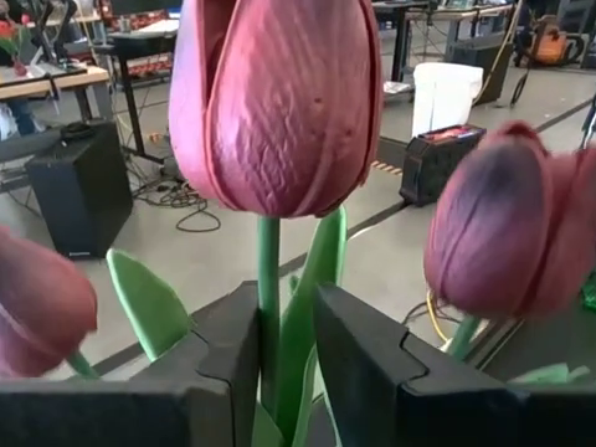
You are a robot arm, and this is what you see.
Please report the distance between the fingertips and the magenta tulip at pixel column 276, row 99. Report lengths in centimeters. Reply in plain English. Measured at the fingertips, my distance to the magenta tulip at pixel column 276, row 99 is 5.5 cm.
